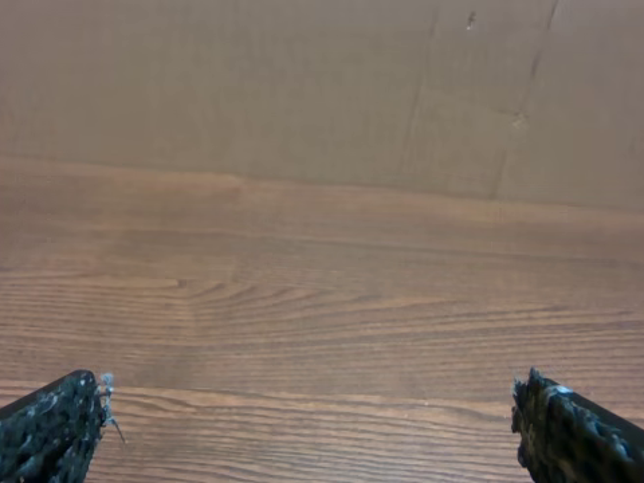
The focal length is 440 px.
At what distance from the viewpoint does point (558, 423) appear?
0.273 feet

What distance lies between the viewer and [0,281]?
0.366m

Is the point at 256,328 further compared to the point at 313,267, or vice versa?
the point at 313,267

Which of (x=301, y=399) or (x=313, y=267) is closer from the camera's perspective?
(x=301, y=399)

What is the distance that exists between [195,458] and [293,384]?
0.081 m

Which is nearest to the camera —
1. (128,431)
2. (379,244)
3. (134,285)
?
(128,431)

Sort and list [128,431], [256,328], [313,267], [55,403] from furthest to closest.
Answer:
[313,267] > [256,328] > [128,431] > [55,403]

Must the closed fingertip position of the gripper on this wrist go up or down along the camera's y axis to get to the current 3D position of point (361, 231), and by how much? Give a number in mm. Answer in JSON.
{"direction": "up", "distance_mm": 46}

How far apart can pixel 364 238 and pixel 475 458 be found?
10.64 inches

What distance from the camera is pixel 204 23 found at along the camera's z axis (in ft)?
1.708

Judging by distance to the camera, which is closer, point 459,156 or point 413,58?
point 413,58

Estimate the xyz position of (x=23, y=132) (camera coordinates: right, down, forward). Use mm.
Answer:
(-399, -146, 573)

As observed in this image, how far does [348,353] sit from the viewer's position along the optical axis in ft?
1.110

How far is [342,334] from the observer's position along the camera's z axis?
356 mm

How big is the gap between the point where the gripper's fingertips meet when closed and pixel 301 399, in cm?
21.5

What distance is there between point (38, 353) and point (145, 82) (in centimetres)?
37.5

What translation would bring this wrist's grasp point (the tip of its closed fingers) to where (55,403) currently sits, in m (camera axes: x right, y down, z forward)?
(-0.047, -0.004, -0.016)

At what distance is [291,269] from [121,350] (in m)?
0.173

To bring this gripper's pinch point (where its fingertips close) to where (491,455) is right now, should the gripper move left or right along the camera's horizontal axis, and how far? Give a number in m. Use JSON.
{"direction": "right", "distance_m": 0.110}

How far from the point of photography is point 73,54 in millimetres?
530

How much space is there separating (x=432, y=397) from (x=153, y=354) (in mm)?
203

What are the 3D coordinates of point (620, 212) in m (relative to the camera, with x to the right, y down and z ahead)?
(0.448, -0.043, 0.654)

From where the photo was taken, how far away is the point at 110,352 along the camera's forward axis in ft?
1.026

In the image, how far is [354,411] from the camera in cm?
29.3

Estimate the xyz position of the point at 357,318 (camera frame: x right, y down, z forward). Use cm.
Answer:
(3.1, 6.7, 37.7)

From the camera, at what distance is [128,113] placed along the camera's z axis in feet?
1.862

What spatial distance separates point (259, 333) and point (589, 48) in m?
0.544
